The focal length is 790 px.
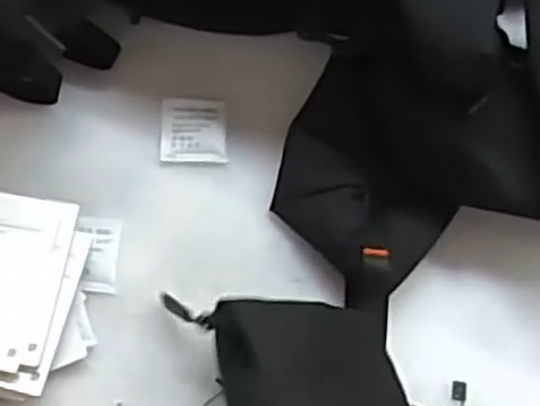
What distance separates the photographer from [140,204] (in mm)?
460

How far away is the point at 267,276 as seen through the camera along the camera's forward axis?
0.452 metres

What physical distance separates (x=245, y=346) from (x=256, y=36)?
0.212m

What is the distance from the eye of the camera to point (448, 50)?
398mm

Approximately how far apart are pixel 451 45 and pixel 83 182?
21.6 centimetres

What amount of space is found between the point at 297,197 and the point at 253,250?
39mm

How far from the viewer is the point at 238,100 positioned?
49.0cm

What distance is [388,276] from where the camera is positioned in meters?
0.440

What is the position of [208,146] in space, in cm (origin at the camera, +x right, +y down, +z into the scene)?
(-3.8, -3.4, 47.7)

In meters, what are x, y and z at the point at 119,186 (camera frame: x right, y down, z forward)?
(-0.090, -0.010, 0.464)

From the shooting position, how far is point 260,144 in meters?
0.482

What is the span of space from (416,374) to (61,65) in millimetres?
275

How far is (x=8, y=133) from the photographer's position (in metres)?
0.468

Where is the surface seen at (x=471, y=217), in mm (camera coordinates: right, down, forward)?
(123, 9, 510)

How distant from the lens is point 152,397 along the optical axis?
1.371 ft

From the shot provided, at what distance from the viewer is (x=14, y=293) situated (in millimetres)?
403

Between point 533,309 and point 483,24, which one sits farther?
point 533,309

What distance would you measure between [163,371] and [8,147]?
16.4 centimetres

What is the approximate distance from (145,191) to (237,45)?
0.113 meters

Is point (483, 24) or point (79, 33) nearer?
point (483, 24)

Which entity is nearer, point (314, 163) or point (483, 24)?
point (483, 24)
